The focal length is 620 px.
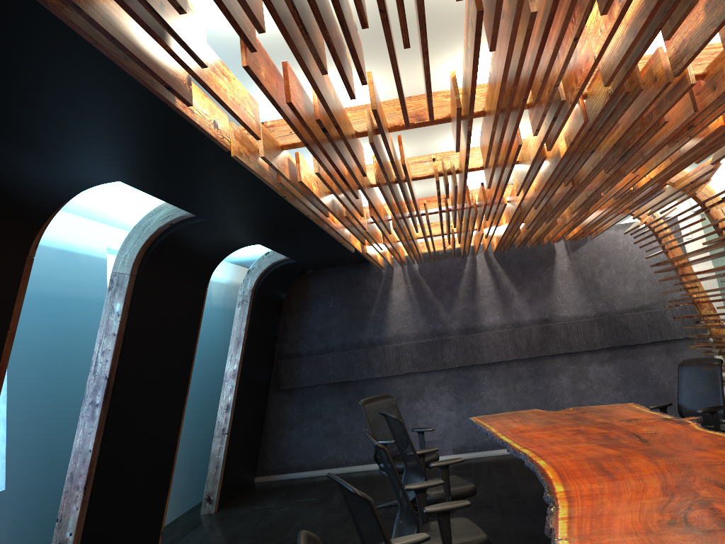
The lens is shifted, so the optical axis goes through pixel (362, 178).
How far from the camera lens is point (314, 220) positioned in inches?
215

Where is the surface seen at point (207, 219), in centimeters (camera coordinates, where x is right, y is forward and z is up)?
(-134, 539, -35)

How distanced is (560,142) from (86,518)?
4.72 metres

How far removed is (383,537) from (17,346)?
4241 millimetres

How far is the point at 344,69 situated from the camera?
255cm

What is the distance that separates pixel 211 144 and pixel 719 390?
552cm

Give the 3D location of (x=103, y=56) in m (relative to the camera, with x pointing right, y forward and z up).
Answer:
(-1.02, 2.45, 0.48)

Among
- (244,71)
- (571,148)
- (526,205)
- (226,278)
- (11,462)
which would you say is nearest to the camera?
(244,71)

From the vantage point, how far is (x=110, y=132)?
127 inches

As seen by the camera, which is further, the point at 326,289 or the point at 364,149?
the point at 326,289

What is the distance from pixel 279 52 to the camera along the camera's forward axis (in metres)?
3.73

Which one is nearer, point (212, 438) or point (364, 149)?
point (364, 149)

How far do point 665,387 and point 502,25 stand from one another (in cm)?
829

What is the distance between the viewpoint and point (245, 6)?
1.99 meters

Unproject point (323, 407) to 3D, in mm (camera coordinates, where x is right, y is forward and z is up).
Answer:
(-607, 9594, -3534)

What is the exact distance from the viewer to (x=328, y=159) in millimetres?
3716

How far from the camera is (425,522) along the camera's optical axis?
436 cm

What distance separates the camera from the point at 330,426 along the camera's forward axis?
375 inches

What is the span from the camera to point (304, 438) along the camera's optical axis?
9525mm

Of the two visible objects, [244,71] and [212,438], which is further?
[212,438]

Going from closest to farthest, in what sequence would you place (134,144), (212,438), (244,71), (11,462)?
(134,144) → (244,71) → (11,462) → (212,438)

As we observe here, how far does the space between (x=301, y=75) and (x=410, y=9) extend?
96cm

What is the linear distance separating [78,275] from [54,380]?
113 centimetres
